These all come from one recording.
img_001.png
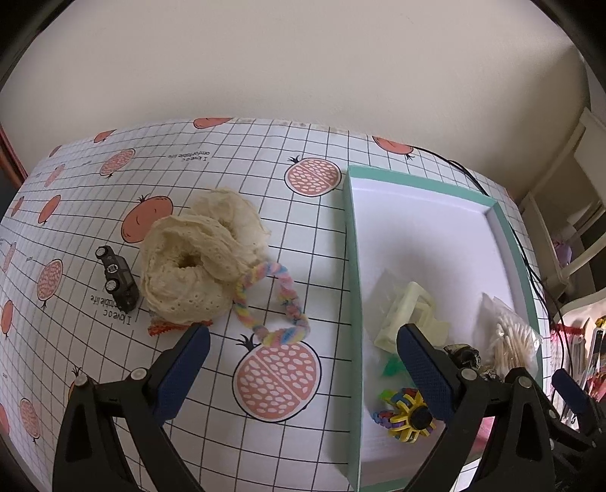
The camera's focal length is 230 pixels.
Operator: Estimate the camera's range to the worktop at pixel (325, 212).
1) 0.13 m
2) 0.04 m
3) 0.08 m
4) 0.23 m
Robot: 4
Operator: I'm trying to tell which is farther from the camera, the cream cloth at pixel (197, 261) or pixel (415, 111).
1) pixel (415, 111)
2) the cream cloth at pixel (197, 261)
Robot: 1
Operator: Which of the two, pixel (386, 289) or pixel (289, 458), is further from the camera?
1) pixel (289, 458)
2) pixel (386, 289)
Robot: 2
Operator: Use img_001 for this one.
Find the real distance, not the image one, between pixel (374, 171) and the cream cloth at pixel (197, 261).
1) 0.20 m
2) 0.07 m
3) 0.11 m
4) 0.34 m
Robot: 1
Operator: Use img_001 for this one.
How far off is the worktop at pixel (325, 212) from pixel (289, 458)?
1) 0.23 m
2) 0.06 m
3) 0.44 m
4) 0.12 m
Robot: 1
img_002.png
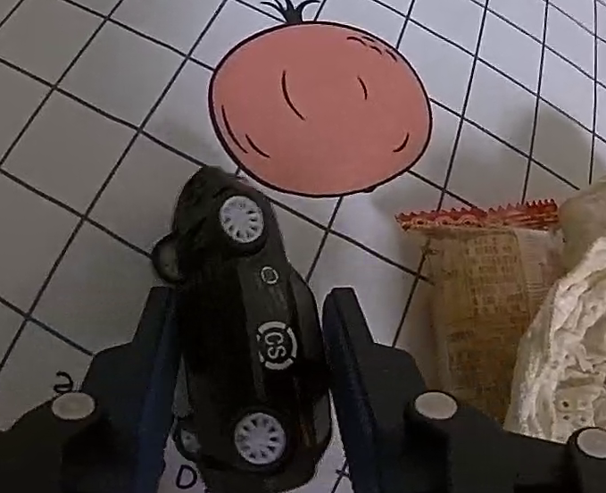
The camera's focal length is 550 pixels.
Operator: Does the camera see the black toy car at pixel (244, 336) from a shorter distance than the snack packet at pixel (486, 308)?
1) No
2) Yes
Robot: 2
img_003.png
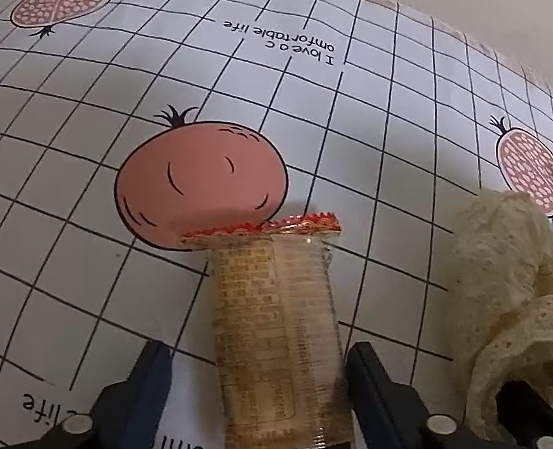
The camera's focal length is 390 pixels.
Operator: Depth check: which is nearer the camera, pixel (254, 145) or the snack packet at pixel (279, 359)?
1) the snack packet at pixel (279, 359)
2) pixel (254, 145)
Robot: 1
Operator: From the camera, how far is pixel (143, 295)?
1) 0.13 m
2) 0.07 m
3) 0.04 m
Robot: 1
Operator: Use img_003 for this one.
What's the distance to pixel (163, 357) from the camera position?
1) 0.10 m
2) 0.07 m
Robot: 1
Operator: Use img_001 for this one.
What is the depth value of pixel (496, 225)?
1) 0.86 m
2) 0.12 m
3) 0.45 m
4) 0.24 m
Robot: 4
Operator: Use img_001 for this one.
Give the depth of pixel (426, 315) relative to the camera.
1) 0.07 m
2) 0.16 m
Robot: 2
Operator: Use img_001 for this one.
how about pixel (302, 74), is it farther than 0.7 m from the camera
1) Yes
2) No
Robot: 2
